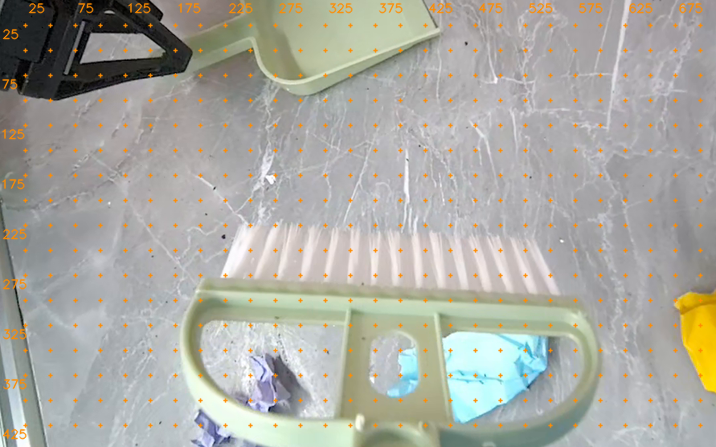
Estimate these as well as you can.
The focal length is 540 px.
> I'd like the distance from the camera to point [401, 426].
approx. 0.107 m
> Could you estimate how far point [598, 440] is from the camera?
approx. 0.250 m
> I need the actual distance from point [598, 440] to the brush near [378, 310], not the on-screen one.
approx. 0.172 m
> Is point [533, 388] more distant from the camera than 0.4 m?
nope
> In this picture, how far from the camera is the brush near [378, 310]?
approx. 0.138 m
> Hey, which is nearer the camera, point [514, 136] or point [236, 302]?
point [236, 302]
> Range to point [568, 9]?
approx. 0.313 m
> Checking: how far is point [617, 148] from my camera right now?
approx. 0.281 m
